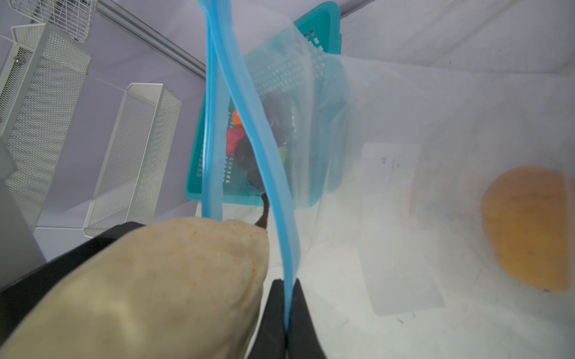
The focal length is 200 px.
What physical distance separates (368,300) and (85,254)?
0.919 ft

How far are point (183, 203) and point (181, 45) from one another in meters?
0.436

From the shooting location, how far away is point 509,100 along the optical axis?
0.687ft

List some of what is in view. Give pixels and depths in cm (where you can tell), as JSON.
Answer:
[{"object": "light-blue zipper", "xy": [249, 108]}, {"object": "teal basket", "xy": [323, 24], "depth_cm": 28.2}, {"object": "cream food", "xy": [140, 280]}, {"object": "zip-top bag", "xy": [404, 186], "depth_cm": 25.5}, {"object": "orange food", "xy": [526, 226]}]

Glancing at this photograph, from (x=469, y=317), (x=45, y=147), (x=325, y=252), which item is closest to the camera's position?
(x=469, y=317)

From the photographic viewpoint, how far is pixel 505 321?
0.179 meters

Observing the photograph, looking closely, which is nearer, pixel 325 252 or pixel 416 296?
pixel 416 296

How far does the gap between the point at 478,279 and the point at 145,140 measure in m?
0.656

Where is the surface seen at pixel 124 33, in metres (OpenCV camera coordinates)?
(-0.411, -0.339, 0.520)

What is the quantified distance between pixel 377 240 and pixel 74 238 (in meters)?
0.625

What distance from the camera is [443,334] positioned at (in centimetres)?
20.3

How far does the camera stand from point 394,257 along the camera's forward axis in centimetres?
24.5

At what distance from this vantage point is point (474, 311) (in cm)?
19.3

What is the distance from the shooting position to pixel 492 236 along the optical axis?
7.67 inches

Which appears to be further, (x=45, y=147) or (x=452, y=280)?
(x=45, y=147)

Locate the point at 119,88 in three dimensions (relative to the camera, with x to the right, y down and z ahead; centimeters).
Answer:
(-41.2, -20.1, 50.4)

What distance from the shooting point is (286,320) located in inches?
2.81

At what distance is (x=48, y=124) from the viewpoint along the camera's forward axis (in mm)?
332
